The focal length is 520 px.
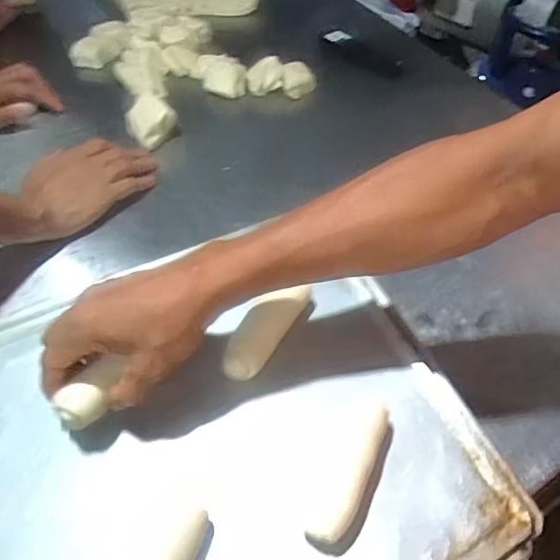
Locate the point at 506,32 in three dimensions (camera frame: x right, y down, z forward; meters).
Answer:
(0.512, -0.562, 1.089)

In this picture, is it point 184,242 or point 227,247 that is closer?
point 227,247

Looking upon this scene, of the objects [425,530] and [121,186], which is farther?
[121,186]

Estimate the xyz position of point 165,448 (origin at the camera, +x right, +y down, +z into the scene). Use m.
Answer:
(-0.083, 0.125, 0.405)

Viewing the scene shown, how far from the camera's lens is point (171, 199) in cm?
66.4

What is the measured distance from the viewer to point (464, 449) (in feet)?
1.267

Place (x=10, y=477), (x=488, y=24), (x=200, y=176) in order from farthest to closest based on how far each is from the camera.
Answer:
(x=488, y=24), (x=200, y=176), (x=10, y=477)

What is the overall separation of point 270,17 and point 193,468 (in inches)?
33.35

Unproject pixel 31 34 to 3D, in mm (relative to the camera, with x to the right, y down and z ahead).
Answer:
(-434, -434, 929)

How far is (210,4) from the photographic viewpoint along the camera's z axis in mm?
987

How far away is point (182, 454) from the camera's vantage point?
0.402m

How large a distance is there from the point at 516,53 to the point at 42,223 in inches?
42.84

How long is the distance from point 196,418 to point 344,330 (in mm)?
143

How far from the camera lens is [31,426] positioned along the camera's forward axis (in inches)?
16.56

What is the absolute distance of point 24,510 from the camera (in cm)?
38.0

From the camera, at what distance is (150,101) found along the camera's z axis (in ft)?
2.268

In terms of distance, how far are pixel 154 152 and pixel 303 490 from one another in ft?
1.653

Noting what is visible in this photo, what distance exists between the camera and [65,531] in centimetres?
37.0

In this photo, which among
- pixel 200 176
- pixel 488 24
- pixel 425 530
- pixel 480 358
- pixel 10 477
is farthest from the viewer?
pixel 488 24

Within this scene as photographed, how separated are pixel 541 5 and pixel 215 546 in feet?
4.791

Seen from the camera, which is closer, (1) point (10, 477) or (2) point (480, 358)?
(1) point (10, 477)

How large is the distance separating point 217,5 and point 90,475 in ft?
2.957

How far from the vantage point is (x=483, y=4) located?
1.256 metres
